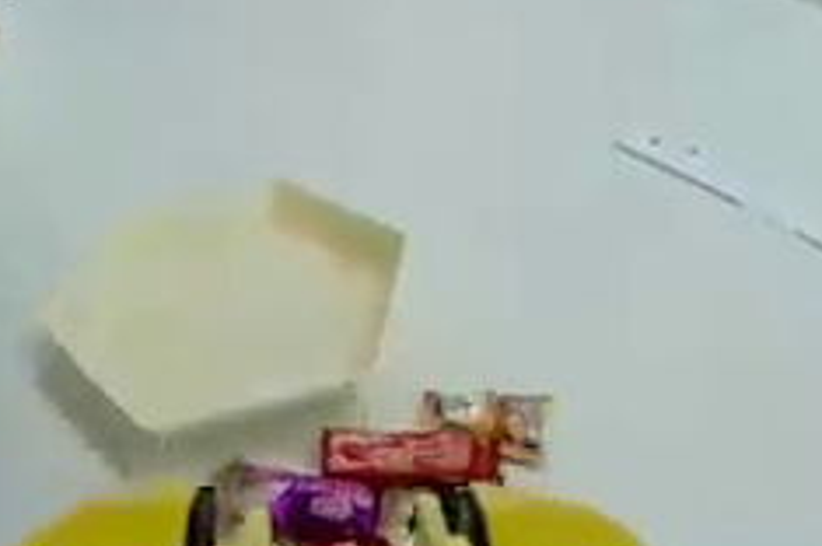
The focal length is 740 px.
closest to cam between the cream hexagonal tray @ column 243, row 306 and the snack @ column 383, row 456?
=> The snack.
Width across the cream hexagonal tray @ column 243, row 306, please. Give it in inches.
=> 8.1 inches.
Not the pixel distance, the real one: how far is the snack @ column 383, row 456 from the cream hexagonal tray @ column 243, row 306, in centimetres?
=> 14.7 centimetres.
